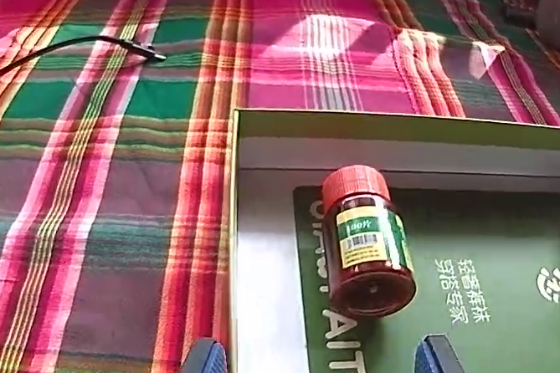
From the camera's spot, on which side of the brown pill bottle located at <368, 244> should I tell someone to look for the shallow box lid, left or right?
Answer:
left
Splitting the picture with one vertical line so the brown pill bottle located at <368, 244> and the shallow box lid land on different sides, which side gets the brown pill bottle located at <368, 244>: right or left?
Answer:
right
